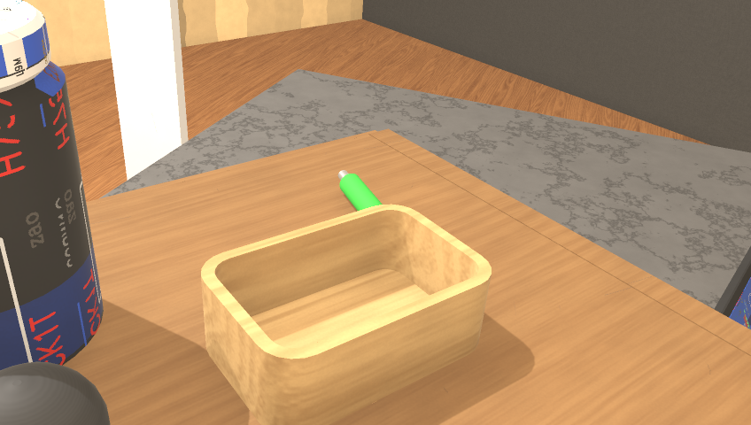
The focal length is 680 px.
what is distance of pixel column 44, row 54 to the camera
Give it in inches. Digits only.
8
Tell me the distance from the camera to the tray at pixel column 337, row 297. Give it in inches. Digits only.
11
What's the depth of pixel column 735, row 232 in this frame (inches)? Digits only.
37
